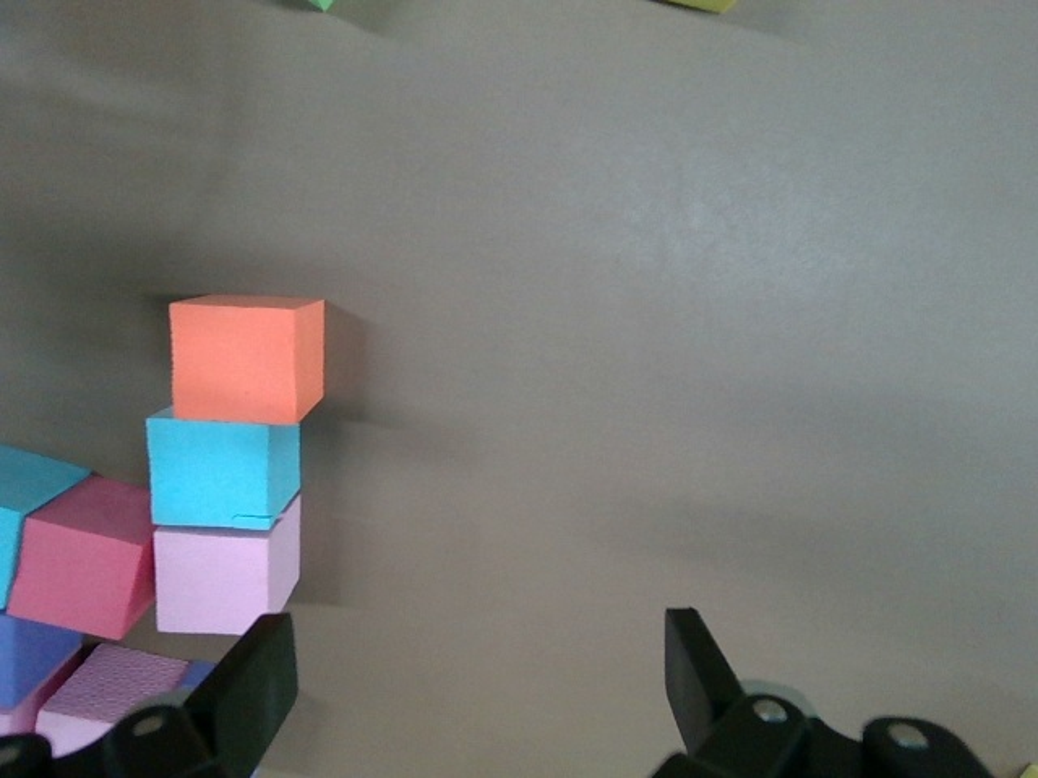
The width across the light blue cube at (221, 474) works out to eight centimetres.
